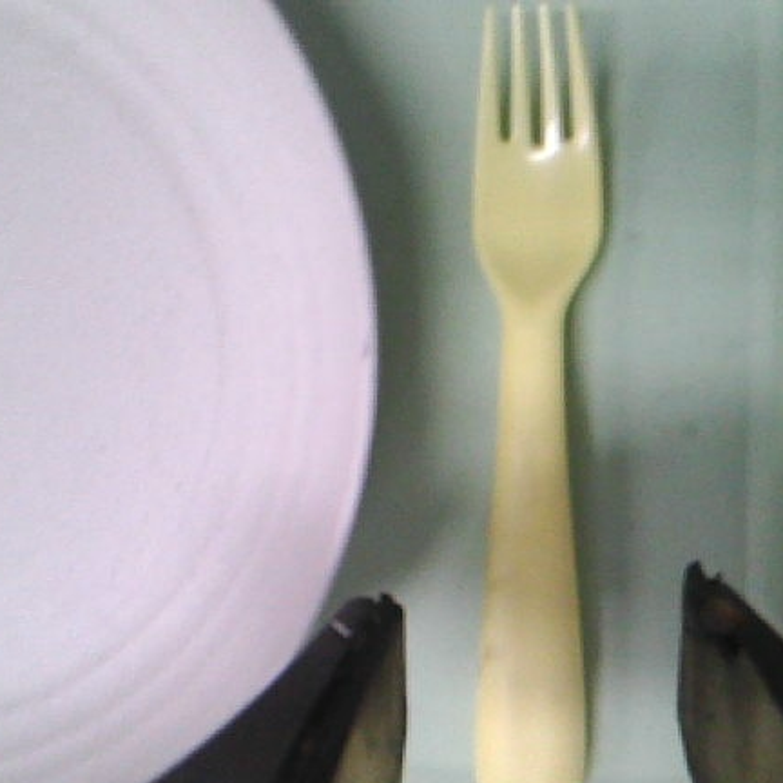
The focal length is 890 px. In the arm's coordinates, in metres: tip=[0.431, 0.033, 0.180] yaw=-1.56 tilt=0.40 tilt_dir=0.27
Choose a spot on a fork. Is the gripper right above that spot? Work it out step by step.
Fork: at (535, 171)
Going straight down, the gripper lands at: (573, 584)
Gap right in the image ≈ -0.005 m
Gap up in the image ≈ 0.081 m
Image right, in the arm's axes = (cos(yaw), sin(yaw)) = (cos(-1.56), sin(-1.56)) = (0.011, -1.000)
Image up, in the arm's axes = (-sin(yaw), cos(yaw)) = (1.000, 0.011)
Move = gap right × image right + gap up × image up = -0.005 × (0.011, -1.000) + 0.081 × (1.000, 0.011) = (0.081, 0.006) m
Goal = tip + move = (0.431, 0.033) + (0.081, 0.006) = (0.512, 0.039) m
Length of the move = √(0.081² + 0.006²) = 0.081 m
Lined up (within 0.02 m)? 0.081 ≥ 0.02, so no
